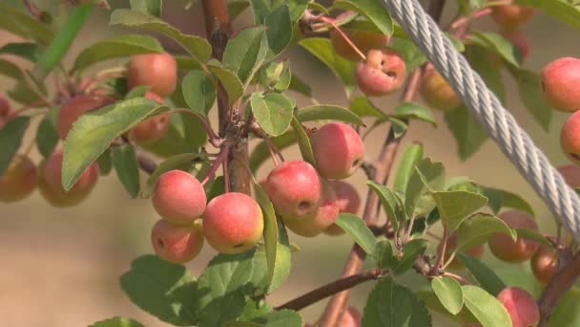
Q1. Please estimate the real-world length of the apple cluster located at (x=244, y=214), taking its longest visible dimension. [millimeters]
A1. 114 millimeters

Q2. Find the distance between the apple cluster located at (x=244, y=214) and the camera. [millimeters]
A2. 798 millimeters

